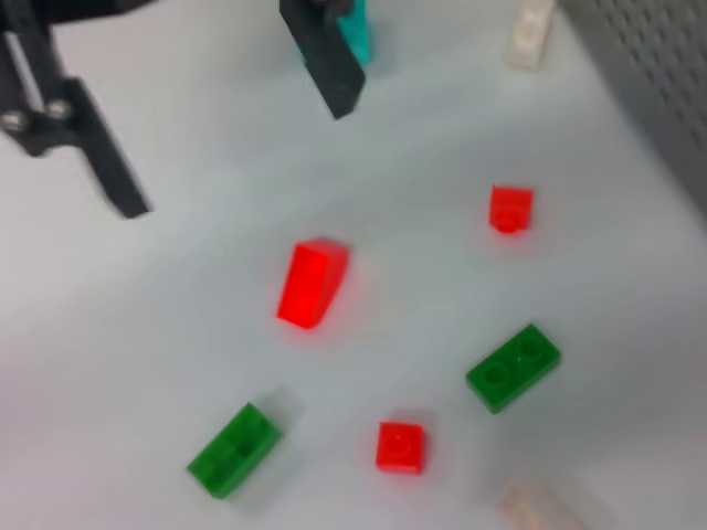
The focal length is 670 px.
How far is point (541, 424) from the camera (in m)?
0.238
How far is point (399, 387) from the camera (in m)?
0.253
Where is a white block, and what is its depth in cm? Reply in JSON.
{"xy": [531, 28], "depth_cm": 29.8}
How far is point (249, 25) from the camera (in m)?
0.344
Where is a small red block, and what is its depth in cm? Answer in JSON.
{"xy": [317, 265], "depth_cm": 25.9}
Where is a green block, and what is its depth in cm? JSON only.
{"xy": [528, 356], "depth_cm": 24.0}
